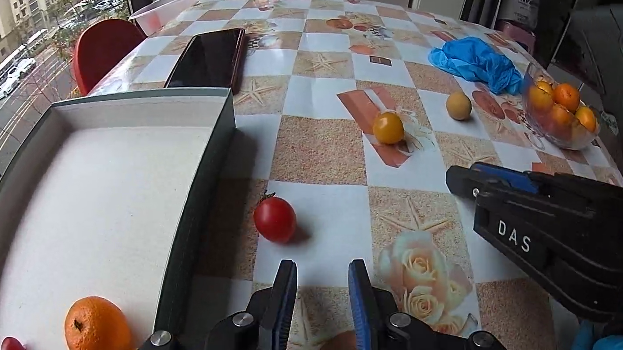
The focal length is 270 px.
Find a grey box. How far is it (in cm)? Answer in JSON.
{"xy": [196, 179], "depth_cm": 12.8}
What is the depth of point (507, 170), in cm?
15.3
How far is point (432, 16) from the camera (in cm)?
45.4
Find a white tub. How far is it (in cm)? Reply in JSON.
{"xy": [174, 6], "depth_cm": 68.9}
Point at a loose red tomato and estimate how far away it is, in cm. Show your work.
Pixel: (275, 219)
Opposite edges: (256, 207), (295, 232)
Size in the image = √((295 − 256)² + (232 − 207)²) = 46 px
True size ≈ 2.4 cm
Depth = focal length × true size / size in the image = 270 × 2.4 / 46 = 14.1 cm
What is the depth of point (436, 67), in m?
0.291
